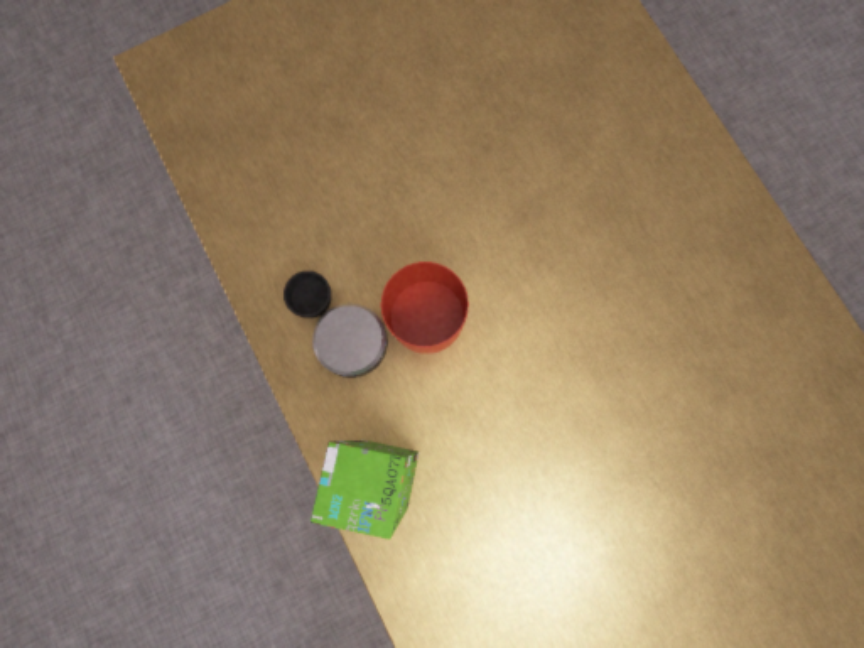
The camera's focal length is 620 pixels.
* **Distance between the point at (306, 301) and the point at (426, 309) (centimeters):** 14.6 cm
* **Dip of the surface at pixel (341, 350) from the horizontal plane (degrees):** 0 deg
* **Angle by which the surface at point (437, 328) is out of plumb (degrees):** 90 deg
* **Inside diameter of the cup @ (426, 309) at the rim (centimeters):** 9.3 cm
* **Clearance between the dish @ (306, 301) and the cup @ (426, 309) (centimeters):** 7.0 cm
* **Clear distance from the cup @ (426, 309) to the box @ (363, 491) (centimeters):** 11.0 cm
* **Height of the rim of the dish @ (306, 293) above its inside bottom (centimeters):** 1.9 cm
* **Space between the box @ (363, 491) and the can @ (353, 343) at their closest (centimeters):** 7.3 cm
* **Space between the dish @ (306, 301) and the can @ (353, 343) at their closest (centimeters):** 0.6 cm
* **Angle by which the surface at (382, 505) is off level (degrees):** 0 deg
